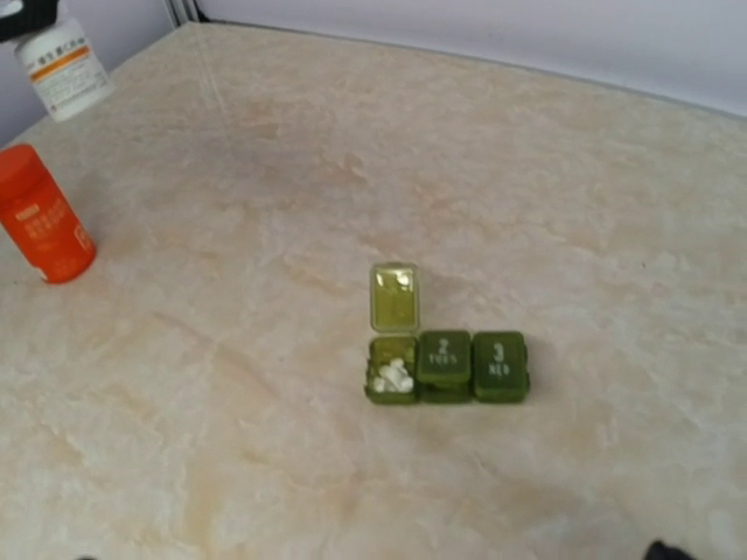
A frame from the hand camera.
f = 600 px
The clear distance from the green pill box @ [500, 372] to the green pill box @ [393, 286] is 3.0 cm.
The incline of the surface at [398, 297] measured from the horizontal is 46 deg.
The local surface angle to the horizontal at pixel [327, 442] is 0 deg.
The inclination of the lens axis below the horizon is 46 deg.
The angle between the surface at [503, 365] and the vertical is 86 deg.
